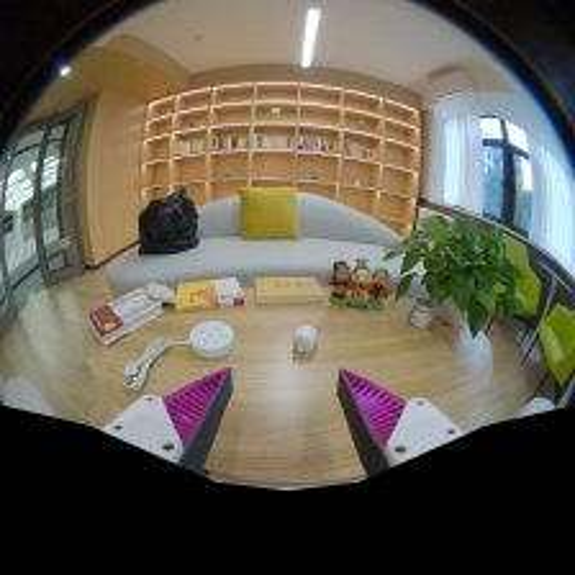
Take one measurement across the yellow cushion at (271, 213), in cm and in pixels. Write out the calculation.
Actual size: about 35.7 cm
Edges: (242, 213), (296, 213)
Apparent size = 296 - 242 = 54 px
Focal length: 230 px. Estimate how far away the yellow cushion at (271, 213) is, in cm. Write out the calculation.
Distance = focal length * actual size / apparent size = 230 * 35.7 / 54 = 152.1 cm
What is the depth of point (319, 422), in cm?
31.9
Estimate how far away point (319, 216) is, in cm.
155.1
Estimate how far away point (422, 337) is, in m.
0.52
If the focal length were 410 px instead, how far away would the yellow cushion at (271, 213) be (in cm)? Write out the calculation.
Distance = focal length * actual size / apparent size = 410 * 35.7 / 54 = 271.1 cm
